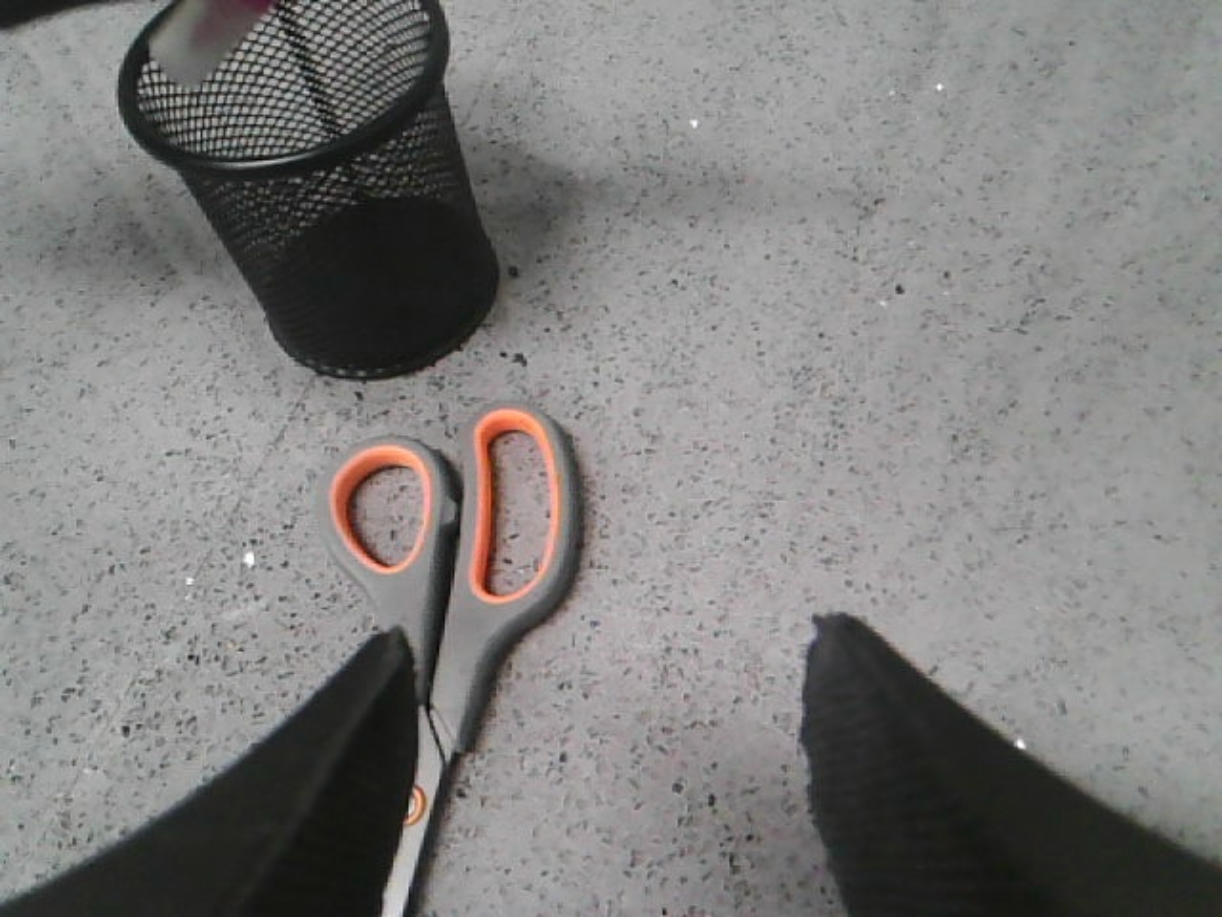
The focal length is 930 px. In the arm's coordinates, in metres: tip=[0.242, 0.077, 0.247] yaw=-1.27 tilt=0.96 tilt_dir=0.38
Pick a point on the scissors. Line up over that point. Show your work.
Scissors: at (461, 625)
Where the gripper would land: (691, 878)
Offset right in the picture ≈ -0.058 m
Offset up in the picture ≈ 0.064 m
Picture right, in the arm's axes = (cos(yaw), sin(yaw)) = (cos(-1.27), sin(-1.27)) = (0.296, -0.955)
Picture up, in the arm's axes = (-sin(yaw), cos(yaw)) = (0.955, 0.296)
Move = offset right × picture right + offset up × picture up = -0.058 × (0.296, -0.955) + 0.064 × (0.955, 0.296) = (0.044, 0.074) m
Target = tip + move = (0.242, 0.077) + (0.044, 0.074) = (0.286, 0.151) m
Length of the move = √(0.044² + 0.074²) = 0.086 m
Lined up to begin with (within 0.02 m)? 0.086 ≥ 0.02, so no
